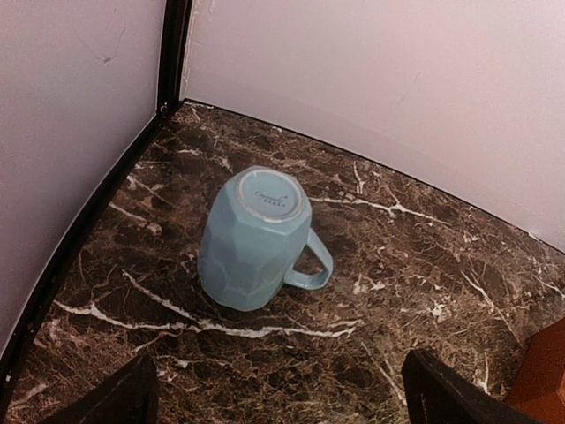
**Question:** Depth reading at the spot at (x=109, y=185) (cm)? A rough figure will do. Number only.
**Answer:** 35

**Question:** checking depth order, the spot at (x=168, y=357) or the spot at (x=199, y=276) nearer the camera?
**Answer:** spot at (x=168, y=357)

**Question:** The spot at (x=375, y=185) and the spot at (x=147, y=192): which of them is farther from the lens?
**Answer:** spot at (x=375, y=185)

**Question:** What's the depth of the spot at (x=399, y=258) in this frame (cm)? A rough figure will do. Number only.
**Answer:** 36

